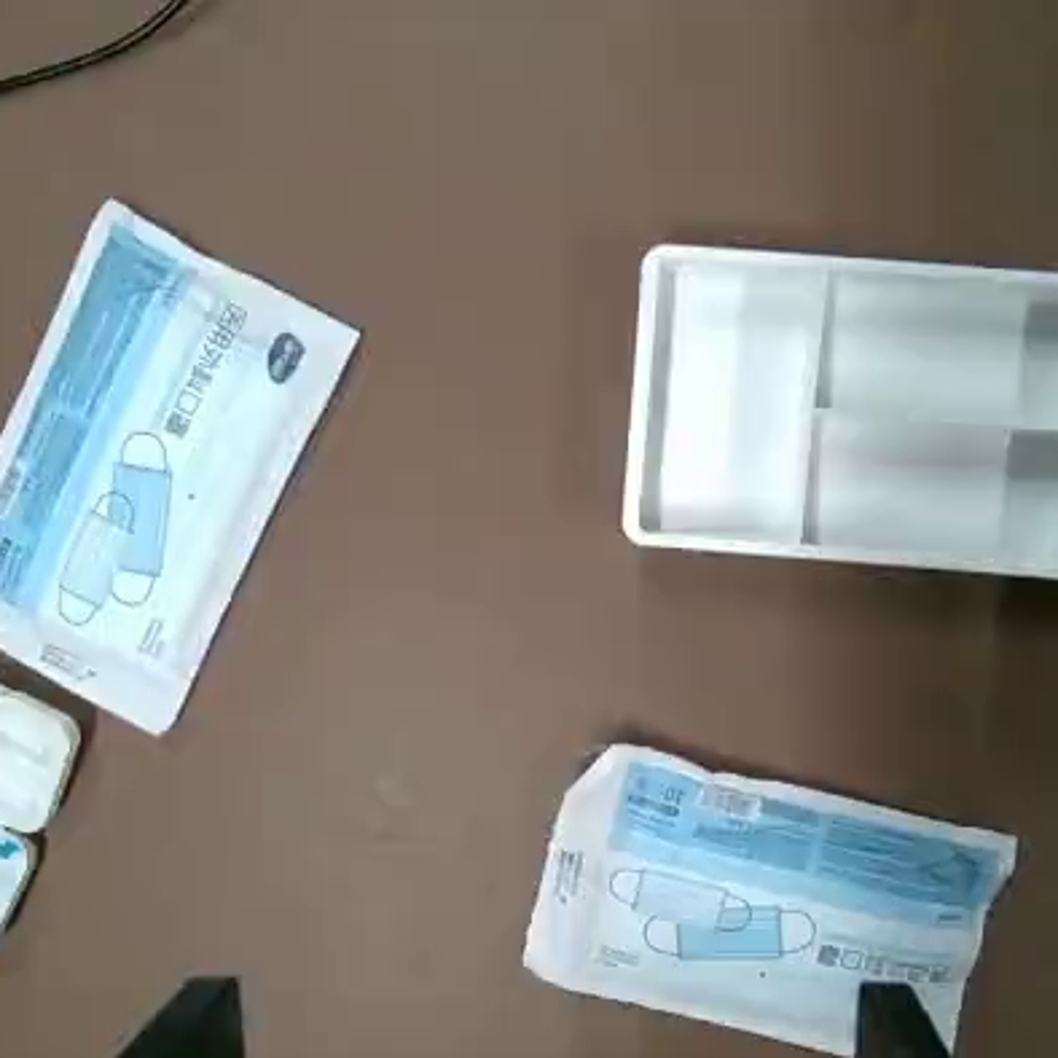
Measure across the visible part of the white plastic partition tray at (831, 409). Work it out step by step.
Real size ≈ 14.8 cm
Opposite edges: (867, 563), (891, 260)
Size in the image = sqrt((891 - 867)^2 + (563 - 260)^2) = 304 px
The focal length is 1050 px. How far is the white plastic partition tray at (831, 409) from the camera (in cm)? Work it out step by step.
Distance from the camera = focal length * real size / size in the image = 1050 * 14.8 / 304 = 51.1 cm
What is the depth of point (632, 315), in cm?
53.6
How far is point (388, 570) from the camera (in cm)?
56.1
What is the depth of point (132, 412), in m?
0.551
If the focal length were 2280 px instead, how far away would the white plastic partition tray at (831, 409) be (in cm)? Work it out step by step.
Distance from the camera = focal length * real size / size in the image = 2280 * 14.8 / 304 = 111.0 cm
